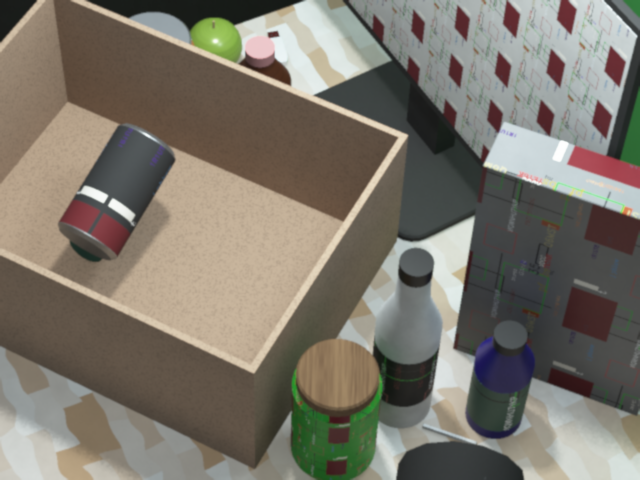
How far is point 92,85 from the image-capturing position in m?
1.801

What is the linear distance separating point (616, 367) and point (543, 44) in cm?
31.8

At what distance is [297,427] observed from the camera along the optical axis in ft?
5.047

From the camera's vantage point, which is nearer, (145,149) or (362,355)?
(362,355)

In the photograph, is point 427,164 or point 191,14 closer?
point 427,164

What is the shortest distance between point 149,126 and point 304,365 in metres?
0.414

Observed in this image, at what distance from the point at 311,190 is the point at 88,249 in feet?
0.780

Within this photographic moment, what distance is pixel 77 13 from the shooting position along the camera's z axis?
171.8 centimetres

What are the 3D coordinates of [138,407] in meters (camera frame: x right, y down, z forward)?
(-0.171, 0.158, 1.617)

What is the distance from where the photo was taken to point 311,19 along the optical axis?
1933mm

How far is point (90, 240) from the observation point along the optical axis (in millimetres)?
1631

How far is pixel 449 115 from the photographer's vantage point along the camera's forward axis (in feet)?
5.616

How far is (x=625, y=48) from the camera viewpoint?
1371mm

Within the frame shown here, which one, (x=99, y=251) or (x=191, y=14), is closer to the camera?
(x=99, y=251)

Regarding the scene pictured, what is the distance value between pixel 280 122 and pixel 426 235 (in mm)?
195

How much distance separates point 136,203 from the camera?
1651 millimetres

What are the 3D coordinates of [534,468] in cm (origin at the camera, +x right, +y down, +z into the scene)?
(20.1, 21.4, 160.3)
